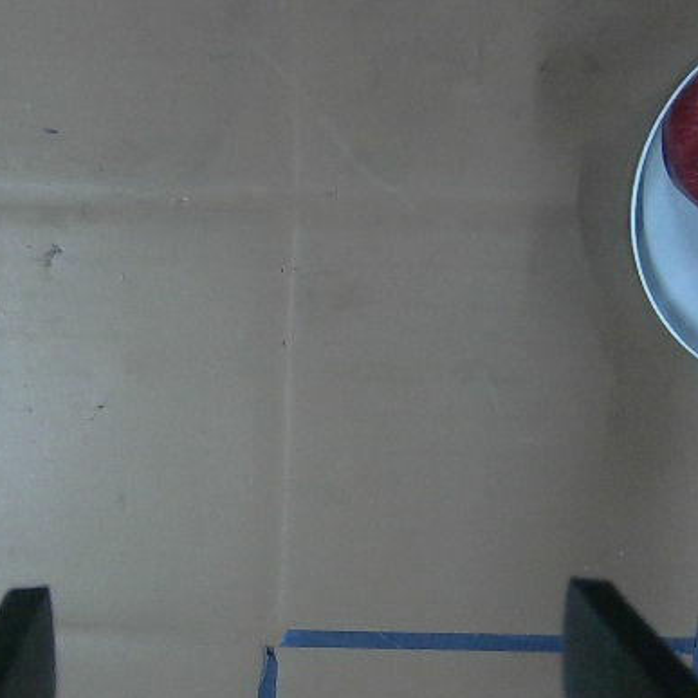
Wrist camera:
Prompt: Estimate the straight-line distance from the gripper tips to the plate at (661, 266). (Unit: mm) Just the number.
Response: 325

